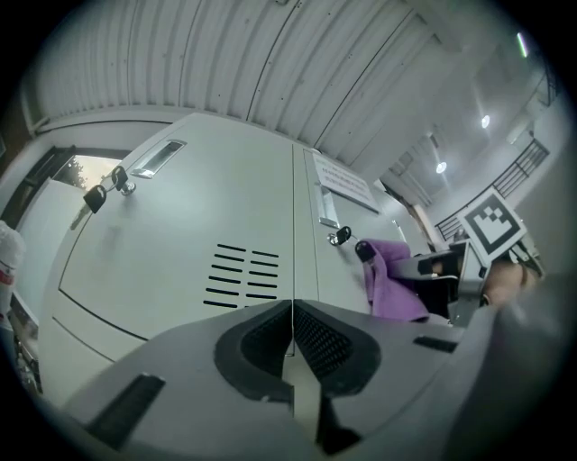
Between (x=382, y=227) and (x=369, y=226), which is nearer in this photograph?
(x=369, y=226)

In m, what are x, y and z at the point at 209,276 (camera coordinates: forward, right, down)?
(0.110, -0.074, 0.042)

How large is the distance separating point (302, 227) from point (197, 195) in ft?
0.465

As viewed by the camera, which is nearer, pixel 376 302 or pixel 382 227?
pixel 376 302

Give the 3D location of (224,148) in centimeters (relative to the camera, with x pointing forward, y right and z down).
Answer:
(21.3, -12.0, -15.3)

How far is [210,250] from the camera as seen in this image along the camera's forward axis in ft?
0.402

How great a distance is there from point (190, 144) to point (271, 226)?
213 mm

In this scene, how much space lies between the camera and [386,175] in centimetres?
340.9

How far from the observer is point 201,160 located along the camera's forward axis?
17.5cm

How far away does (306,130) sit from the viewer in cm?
115.8

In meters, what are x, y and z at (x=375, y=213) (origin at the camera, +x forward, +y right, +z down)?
(0.325, 0.223, -0.046)

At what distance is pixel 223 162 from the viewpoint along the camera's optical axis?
19.2cm

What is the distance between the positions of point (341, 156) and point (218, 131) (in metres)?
1.484

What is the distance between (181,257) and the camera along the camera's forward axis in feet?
0.350

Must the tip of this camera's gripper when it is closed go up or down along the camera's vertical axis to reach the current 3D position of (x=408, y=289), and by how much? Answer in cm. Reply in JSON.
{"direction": "down", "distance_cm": 3.5}

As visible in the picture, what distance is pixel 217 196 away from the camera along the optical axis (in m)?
0.157

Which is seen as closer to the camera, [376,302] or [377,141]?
[376,302]

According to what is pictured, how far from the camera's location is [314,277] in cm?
15.5

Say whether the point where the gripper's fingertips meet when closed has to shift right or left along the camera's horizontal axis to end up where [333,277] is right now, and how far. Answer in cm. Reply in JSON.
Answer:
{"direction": "right", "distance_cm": 4.6}

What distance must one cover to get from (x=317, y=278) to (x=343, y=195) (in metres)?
0.210

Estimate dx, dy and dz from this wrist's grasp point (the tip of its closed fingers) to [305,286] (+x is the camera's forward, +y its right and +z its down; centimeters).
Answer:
(3.5, 0.8, 0.8)

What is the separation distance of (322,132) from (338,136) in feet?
0.570

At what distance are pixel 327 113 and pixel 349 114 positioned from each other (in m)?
0.208

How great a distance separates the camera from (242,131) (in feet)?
0.881

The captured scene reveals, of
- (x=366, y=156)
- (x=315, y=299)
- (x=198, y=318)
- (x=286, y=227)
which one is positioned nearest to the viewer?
(x=198, y=318)

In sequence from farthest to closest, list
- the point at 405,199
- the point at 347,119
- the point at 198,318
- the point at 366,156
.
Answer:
1. the point at 405,199
2. the point at 366,156
3. the point at 347,119
4. the point at 198,318

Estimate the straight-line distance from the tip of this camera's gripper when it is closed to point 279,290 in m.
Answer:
0.030
